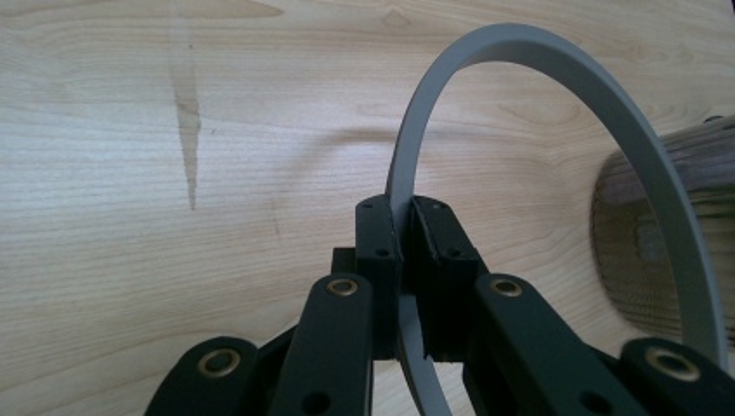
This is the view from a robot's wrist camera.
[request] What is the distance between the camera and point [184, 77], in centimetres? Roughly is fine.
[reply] 17 cm, roughly.
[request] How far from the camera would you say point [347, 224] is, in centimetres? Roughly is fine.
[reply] It's 20 cm away.
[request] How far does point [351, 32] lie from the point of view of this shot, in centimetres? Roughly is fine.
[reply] 22 cm or so.
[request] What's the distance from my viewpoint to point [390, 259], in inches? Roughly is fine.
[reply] Somewhere near 3 in.
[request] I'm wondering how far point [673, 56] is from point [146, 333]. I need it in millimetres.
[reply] Roughly 555 mm.
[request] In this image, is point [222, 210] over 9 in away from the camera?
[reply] No.
